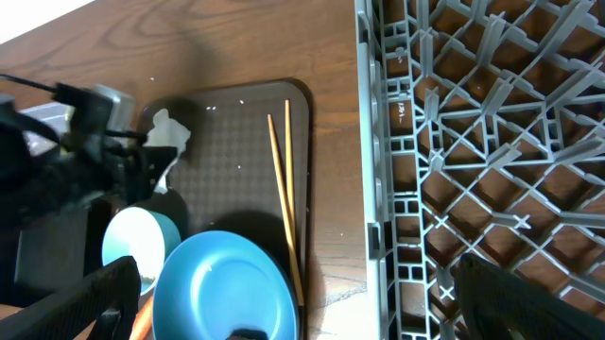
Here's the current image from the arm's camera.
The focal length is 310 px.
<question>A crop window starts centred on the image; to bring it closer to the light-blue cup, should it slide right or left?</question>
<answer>Left.</answer>
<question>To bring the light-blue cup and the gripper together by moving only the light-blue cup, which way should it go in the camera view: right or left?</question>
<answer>Right.</answer>
